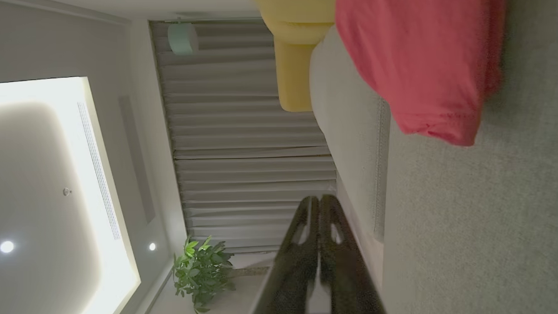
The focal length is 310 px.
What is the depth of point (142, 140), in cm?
356.6
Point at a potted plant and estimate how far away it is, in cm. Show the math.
Pixel: (204, 266)
Opposite edges: (176, 293), (226, 252)
Apparent size = sqrt((226 - 176)**2 + (293 - 252)**2) = 65 px
True size ~ 67.5 cm
Depth = focal length * true size / apparent size = 310 * 67.5 / 65 = 321.9 cm
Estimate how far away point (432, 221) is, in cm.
25.0
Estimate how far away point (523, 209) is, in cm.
15.2
